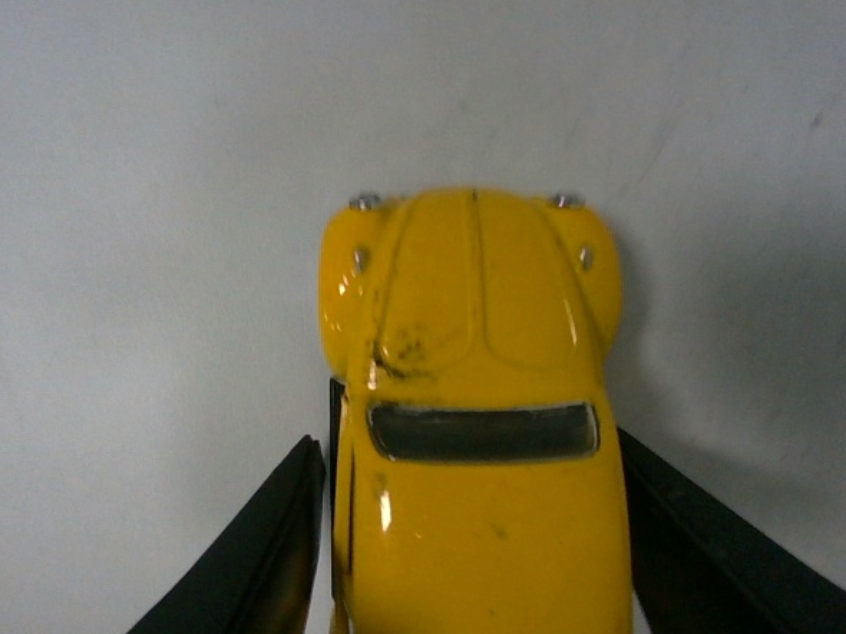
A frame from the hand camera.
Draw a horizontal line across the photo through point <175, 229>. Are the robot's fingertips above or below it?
The robot's fingertips appear below point <175, 229> in the photo.
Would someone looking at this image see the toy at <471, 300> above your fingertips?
Yes.
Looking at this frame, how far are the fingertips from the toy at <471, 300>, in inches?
I estimate 1.2 in.
